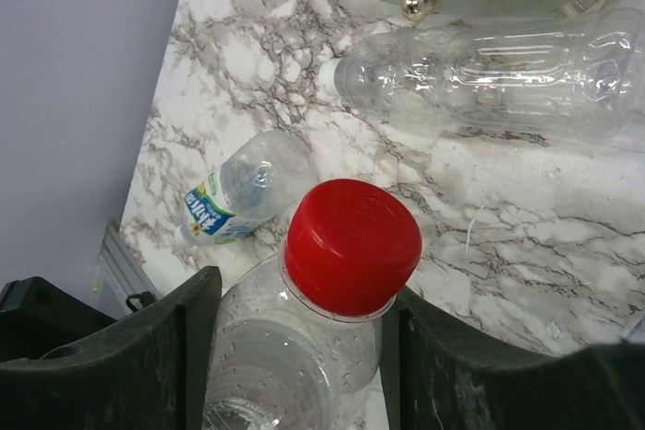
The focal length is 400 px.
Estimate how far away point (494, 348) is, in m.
0.074
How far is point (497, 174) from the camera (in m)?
0.273
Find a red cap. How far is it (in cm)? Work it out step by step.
Pixel: (354, 235)
Edge pixels: (311, 301), (387, 192)
Apparent size = sqrt((387 - 311)**2 + (301 - 192)**2) = 133 px
Actual size ~ 3.7 cm
Distance = focal length * actual size / apparent size = 400 * 3.7 / 133 = 11.1 cm
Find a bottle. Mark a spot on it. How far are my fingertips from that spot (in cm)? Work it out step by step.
Where the fingertips would meet: at (294, 273), depth ~ 14.9 cm
Bottle: at (265, 177), depth ~ 35.1 cm
Forward = object depth - fingertip depth = 35.1 - 14.9 = 20.2 cm
Right of the fingertips ~ -3.5 cm
Down from the fingertips ~ -5.9 cm
Distance = sqrt(forward**2 + right**2 + down**2) = sqrt(20.2**2 + (-3.5)**2 + (-5.9)**2) = 21.3 cm
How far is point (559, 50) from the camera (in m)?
0.239
